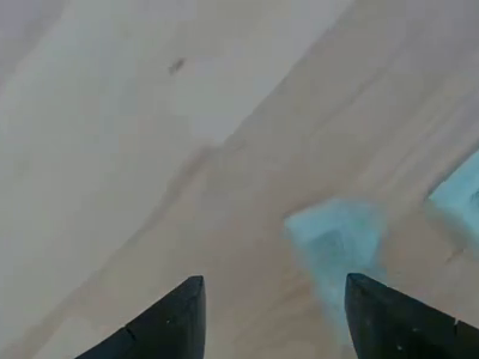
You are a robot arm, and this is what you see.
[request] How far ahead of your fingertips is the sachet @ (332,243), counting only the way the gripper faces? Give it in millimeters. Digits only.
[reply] 43
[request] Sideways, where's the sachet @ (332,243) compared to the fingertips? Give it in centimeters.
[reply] right 2.7
